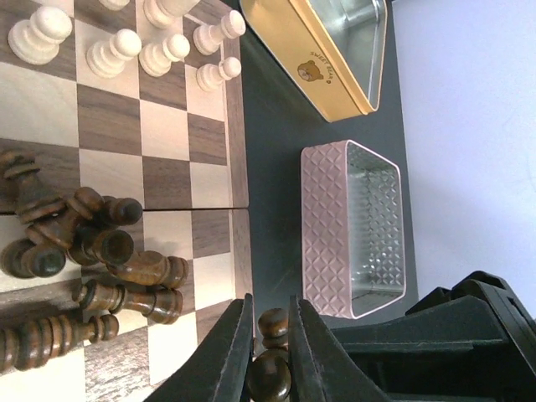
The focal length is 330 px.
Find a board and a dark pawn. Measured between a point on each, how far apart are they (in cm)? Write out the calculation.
Board: at (157, 141), depth ≈ 17.6 cm
Dark pawn: at (38, 201), depth ≈ 11.9 cm
Difference in the image plane ≈ 4.0 cm
Depth difference = 17.6 - 11.9 = 5.7 cm
Total distance = √(difference in the image plane² + depth difference²) = √(4.0² + 5.7²) = 7.0 cm
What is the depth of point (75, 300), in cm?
13.4
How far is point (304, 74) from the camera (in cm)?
32.7
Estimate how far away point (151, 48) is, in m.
0.166
